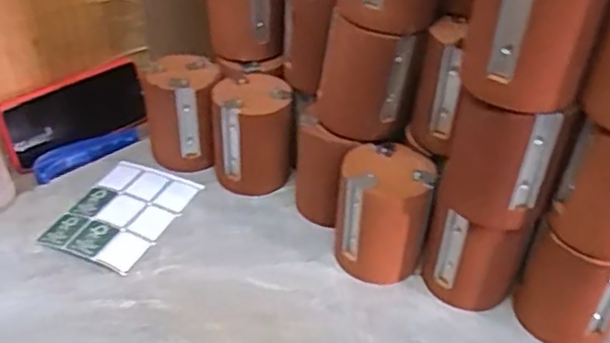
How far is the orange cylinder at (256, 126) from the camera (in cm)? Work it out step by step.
Opposite edges: (252, 73), (252, 195)
Actual size ~ 12.4 cm
Size in pixels = 195 - 73 = 122 px
Focal length ~ 640 px
Depth = focal length * actual size / size in pixels = 640 * 12.4 / 122 = 65.0 cm
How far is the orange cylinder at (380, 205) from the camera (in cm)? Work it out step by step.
Opposite edges: (386, 143), (386, 284)
Actual size ~ 12.4 cm
Size in pixels = 284 - 143 = 141 px
Depth = focal length * actual size / size in pixels = 640 * 12.4 / 141 = 56.3 cm
